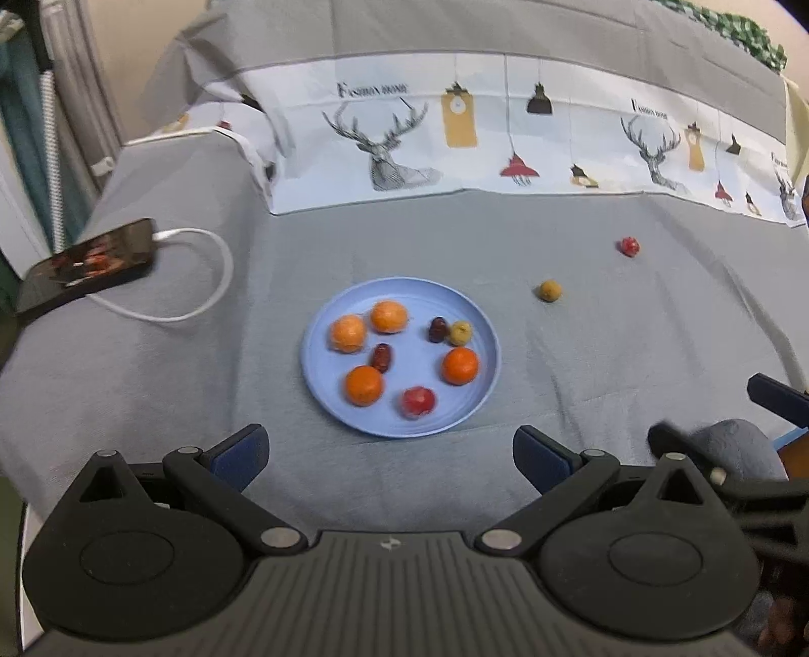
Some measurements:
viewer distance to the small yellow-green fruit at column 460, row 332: 39.4 centimetres
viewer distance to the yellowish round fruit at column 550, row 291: 44.0 centimetres
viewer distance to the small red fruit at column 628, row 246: 49.4 centimetres
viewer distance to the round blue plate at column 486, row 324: 39.8 centimetres
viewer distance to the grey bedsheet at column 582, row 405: 35.4 centimetres
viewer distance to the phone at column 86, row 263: 25.5 centimetres
